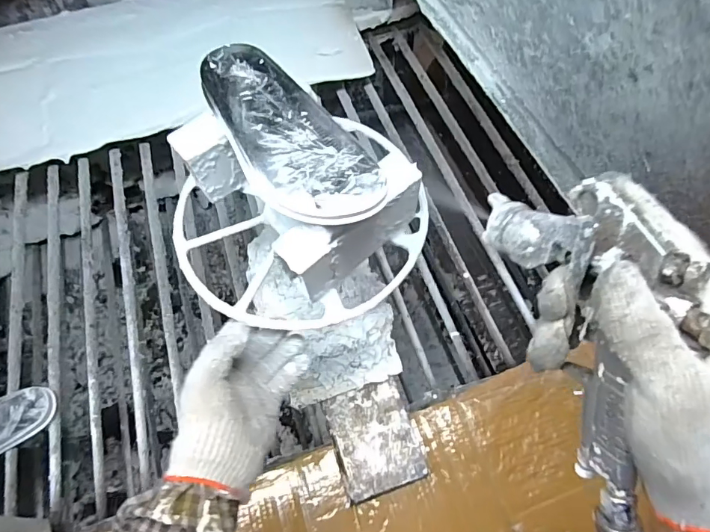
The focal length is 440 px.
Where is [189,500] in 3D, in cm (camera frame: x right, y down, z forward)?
(-12.4, 17.5, 32.7)

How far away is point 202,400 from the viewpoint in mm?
347

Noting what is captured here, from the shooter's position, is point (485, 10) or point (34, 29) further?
point (34, 29)

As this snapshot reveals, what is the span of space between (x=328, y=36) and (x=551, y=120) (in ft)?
1.924

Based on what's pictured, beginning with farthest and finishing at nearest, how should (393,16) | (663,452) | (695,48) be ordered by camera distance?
1. (393,16)
2. (695,48)
3. (663,452)

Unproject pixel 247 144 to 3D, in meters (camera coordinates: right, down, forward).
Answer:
(-0.094, -0.106, 0.381)

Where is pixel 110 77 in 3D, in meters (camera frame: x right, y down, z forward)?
(-0.540, -0.417, 0.965)

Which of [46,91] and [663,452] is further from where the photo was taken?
[46,91]

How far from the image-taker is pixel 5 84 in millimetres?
967

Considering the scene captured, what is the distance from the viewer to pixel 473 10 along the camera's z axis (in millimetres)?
746

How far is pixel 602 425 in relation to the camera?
24.3 centimetres

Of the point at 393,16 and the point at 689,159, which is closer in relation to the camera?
the point at 689,159

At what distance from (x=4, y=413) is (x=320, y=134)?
0.687 metres

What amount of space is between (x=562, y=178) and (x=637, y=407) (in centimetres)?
51.6

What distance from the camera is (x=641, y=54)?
475mm

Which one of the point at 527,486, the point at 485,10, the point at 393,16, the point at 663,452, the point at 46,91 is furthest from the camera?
the point at 393,16

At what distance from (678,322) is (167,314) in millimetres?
751

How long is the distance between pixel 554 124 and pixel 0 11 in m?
1.783

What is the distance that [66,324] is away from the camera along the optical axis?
1232 millimetres

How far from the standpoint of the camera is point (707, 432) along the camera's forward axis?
0.187 m

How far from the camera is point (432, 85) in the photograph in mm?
1018

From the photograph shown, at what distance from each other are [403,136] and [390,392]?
892 mm

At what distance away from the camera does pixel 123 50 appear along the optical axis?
99.3cm
